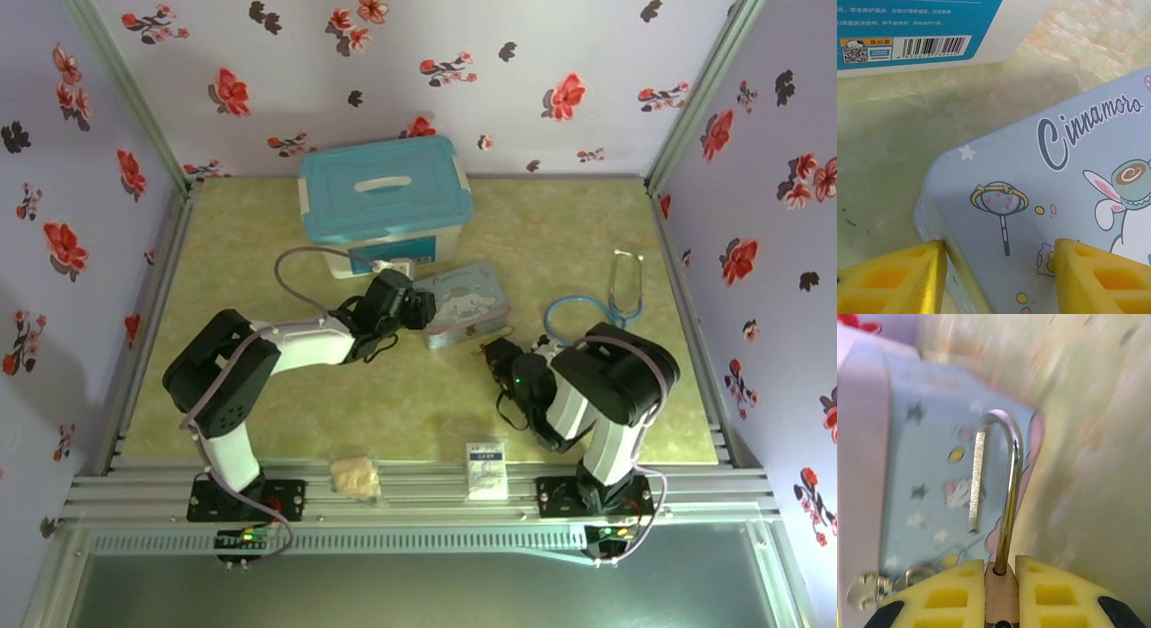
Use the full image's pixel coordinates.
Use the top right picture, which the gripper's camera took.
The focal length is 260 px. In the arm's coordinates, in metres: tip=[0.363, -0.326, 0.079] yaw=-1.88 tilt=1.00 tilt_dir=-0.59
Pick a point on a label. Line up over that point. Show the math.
Label: pixel (885, 39)
Spot straight below the gripper: (998, 237)
Gap right in the image ≈ -0.057 m
Gap up in the image ≈ 0.100 m
Image right, in the arm's axes = (cos(yaw), sin(yaw)) = (cos(-1.88), sin(-1.88)) = (-0.304, -0.953)
Image up, in the arm's axes = (-sin(yaw), cos(yaw)) = (0.953, -0.304)
Move = gap right · image right + gap up · image up = -0.057 · (-0.304, -0.953) + 0.100 · (0.953, -0.304) = (0.113, 0.024) m
Target = tip + move = (0.363, -0.326) + (0.113, 0.024) = (0.476, -0.302) m
Length of the move = √(0.113² + 0.024²) = 0.116 m
Lined up before moving (within 0.02 m)? 0.116 ≥ 0.02, so no
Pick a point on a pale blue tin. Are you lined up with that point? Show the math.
Pale blue tin: pixel (1081, 164)
Spot straight below the gripper: (998, 237)
Gap right in the image ≈ 0.037 m
Gap up in the image ≈ 0.033 m
Image right, in the arm's axes = (cos(yaw), sin(yaw)) = (cos(-1.88), sin(-1.88)) = (-0.304, -0.953)
Image up, in the arm's axes = (-sin(yaw), cos(yaw)) = (0.953, -0.304)
Move = gap right · image right + gap up · image up = 0.037 · (-0.304, -0.953) + 0.033 · (0.953, -0.304) = (0.020, -0.045) m
Target = tip + move = (0.363, -0.326) + (0.020, -0.045) = (0.383, -0.371) m
Length of the move = √(0.020² + (-0.045)²) = 0.049 m
Lined up (within 0.02 m)? 0.049 ≥ 0.02, so no
